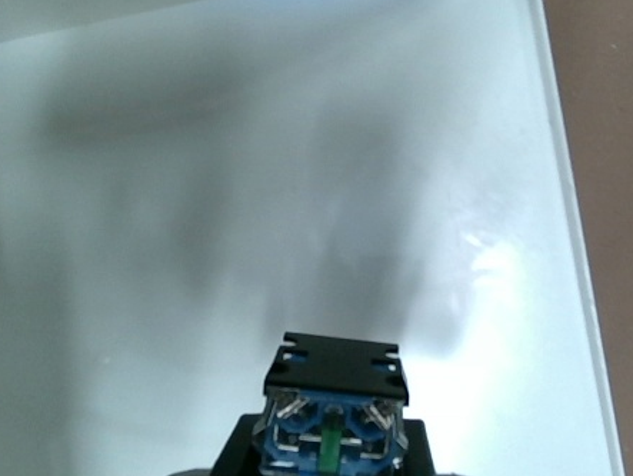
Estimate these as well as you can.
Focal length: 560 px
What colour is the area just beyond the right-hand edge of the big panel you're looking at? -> Brown
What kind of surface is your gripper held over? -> It is over a smooth, shiny, whitish surface with blurry reflections.
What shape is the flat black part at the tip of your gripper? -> Roughly rectangular, with small notches
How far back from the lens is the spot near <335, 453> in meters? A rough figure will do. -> 0.13 metres
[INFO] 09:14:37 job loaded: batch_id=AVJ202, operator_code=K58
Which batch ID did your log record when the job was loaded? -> The log recorded batch ID AVJ202.
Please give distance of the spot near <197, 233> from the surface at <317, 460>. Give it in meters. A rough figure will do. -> 0.13 metres
